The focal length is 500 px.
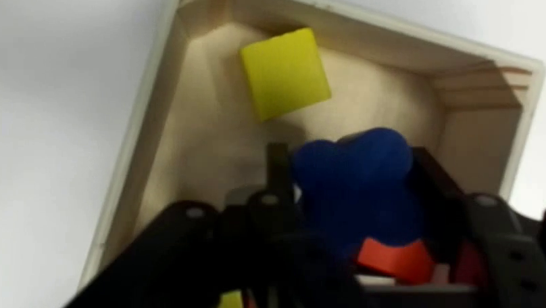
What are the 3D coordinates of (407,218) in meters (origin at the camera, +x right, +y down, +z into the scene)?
(0.039, 0.019, 0.148)

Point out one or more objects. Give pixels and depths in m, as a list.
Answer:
- blue block (359,193): 0.147 m
- low wooden tray (359,13): 0.168 m

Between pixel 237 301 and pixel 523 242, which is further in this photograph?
pixel 237 301

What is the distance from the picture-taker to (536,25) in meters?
0.235

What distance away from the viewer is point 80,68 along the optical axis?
0.713 feet

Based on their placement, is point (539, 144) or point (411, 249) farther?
point (539, 144)

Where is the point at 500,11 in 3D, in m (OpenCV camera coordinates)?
(0.107, -0.067, 0.233)

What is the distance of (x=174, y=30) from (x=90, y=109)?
0.073 m

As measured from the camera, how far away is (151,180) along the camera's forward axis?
0.725 feet

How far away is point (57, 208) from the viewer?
0.220 m

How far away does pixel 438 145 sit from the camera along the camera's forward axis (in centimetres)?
23.1

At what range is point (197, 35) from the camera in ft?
0.703

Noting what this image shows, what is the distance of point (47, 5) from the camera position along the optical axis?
214 millimetres

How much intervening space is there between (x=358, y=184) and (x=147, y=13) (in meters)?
0.131

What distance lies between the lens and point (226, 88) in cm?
22.1

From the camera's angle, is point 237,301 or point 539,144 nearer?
point 237,301

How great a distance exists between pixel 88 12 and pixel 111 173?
0.240 feet

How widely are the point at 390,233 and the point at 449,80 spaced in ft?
0.300
